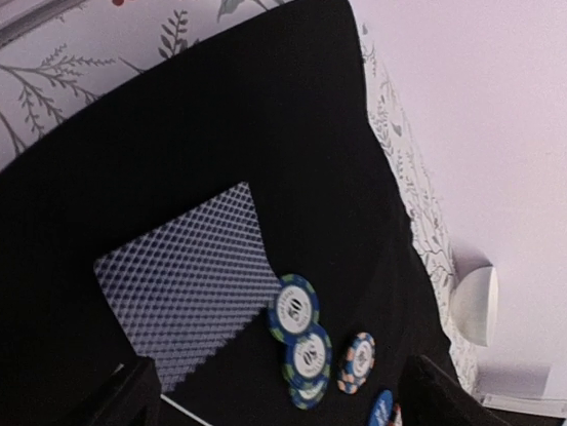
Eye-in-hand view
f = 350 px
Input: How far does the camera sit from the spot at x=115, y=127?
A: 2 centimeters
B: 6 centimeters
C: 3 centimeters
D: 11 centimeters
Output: D: 11 centimeters
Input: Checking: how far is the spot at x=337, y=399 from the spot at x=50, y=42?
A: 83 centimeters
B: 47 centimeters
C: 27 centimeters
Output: C: 27 centimeters
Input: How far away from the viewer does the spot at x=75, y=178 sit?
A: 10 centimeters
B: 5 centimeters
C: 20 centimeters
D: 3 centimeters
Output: A: 10 centimeters
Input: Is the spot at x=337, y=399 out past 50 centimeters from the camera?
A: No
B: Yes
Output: A: No
